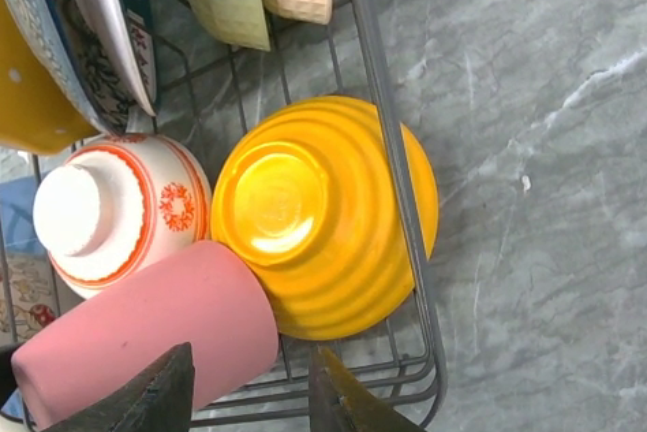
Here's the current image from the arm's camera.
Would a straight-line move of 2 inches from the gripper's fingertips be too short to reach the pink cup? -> Yes.
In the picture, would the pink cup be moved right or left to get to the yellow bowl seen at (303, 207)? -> Right.
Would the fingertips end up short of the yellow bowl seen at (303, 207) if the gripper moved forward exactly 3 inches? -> Yes.
